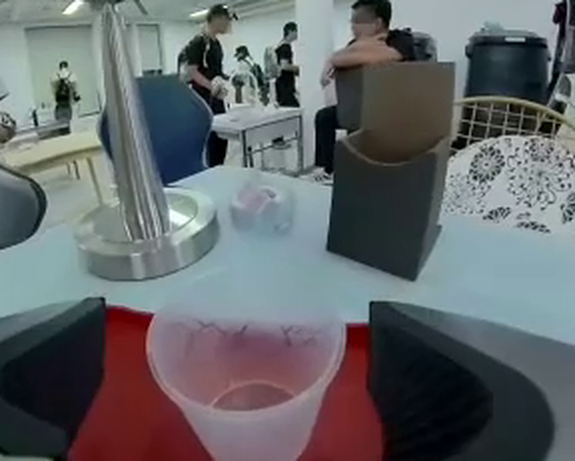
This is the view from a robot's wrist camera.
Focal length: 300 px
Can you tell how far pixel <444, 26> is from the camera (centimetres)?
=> Its depth is about 208.9 centimetres.
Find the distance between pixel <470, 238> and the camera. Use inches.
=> Its depth is about 10.8 inches.
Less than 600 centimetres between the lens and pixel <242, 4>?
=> Yes.
